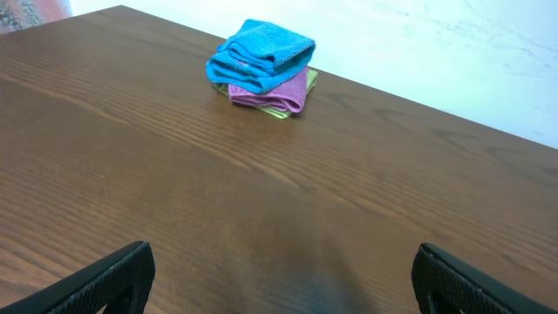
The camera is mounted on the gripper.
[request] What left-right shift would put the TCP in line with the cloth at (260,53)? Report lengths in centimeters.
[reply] Left: 3.0 cm.
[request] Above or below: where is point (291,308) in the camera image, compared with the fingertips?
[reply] Below.
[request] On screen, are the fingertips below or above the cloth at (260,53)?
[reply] Below.
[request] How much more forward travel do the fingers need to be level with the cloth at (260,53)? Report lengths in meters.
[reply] 0.346 m.
